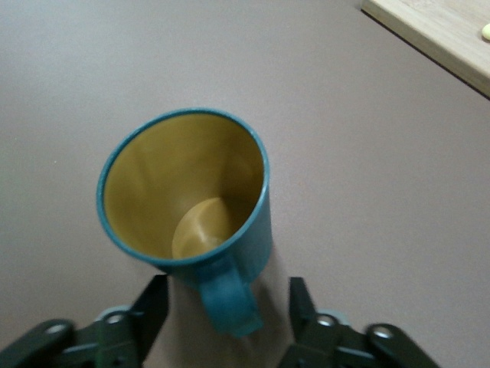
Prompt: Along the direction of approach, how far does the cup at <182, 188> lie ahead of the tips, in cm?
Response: About 4.4 cm along the axis.

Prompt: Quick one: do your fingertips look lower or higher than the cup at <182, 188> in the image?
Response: The fingertips are lower in the image.

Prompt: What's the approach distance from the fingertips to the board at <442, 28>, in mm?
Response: I'd say 140 mm.

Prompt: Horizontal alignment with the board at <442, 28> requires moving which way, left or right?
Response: Easy: right.

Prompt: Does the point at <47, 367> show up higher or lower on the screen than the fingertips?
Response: In the 2D image, the point at <47, 367> appears lower than the fingertips.

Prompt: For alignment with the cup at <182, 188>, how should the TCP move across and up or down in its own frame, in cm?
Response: The alignment correction needed for the cup at <182, 188> in the tool frame is 3.4 cm to the left and 5.8 cm up.

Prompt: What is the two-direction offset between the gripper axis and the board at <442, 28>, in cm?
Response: It's 19.9 cm to the right and 20.4 cm up.

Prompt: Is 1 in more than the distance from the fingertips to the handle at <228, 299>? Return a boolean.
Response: False

